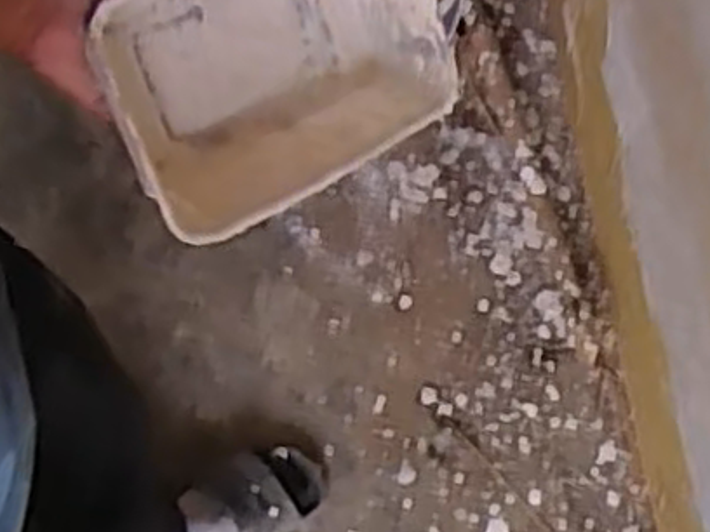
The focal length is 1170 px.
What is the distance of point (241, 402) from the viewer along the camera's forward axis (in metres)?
1.44

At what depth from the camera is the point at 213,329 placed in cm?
146.7

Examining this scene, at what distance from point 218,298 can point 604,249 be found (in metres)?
0.48

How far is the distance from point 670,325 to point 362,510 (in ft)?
1.45

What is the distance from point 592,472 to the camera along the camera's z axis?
4.449 ft

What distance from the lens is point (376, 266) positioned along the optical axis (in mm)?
1450

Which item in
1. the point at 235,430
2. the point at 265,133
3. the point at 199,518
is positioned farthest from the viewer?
the point at 235,430

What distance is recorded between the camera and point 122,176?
5.266ft

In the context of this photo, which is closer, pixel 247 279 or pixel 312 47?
pixel 312 47

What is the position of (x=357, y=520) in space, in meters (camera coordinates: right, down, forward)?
(0.004, 0.293, 1.365)

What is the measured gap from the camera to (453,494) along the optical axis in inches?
53.66

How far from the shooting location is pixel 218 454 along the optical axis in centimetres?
139.8

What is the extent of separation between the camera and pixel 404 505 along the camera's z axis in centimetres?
136.4

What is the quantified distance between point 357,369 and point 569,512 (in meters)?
0.30

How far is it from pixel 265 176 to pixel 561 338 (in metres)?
0.89

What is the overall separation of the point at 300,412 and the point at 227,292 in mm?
178

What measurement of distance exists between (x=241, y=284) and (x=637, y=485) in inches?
21.18

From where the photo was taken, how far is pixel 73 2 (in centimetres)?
53.3

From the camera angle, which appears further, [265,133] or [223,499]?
[223,499]

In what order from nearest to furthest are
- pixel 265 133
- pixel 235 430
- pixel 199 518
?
pixel 265 133
pixel 199 518
pixel 235 430

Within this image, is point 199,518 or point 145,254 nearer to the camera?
point 199,518

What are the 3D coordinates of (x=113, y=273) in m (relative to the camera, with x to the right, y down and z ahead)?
(-0.297, 0.009, 1.476)

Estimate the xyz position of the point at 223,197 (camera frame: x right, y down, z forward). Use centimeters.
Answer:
(-6.3, -3.3, 56.9)
